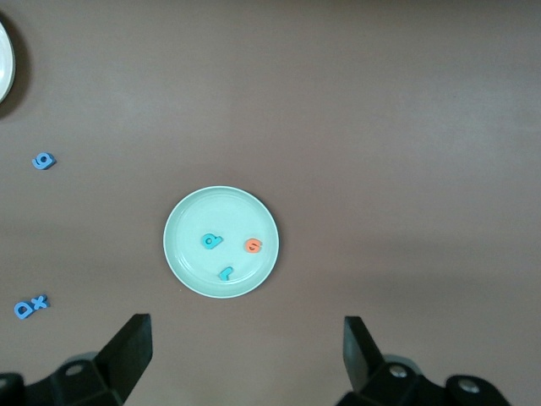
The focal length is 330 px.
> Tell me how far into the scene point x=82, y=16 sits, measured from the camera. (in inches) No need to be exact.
The camera is 21 inches from point x=82, y=16.
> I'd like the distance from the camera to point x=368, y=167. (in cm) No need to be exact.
It's about 56 centimeters away.
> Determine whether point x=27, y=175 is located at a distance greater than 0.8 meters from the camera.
no
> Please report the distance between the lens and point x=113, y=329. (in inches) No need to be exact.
I'd estimate 24 inches.
